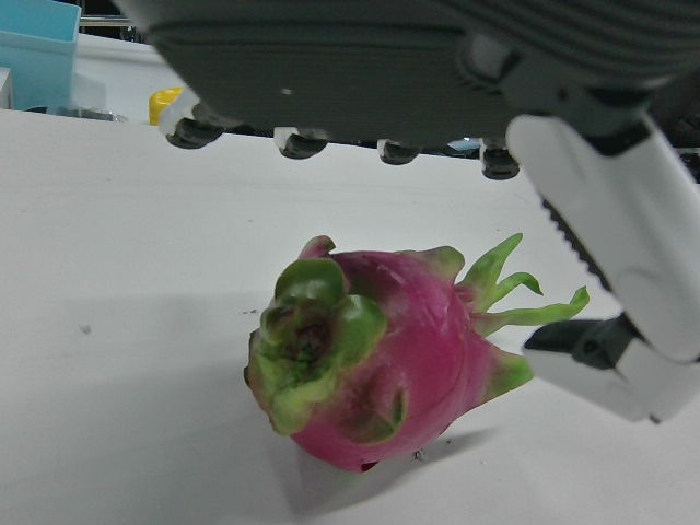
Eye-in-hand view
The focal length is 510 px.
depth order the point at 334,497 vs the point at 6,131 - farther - The point at 6,131
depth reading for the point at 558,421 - 32.9 centimetres
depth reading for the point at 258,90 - 8.9 centimetres
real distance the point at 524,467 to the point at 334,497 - 11.7 centimetres
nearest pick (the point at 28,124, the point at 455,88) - The point at 455,88
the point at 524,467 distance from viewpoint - 28.8 centimetres
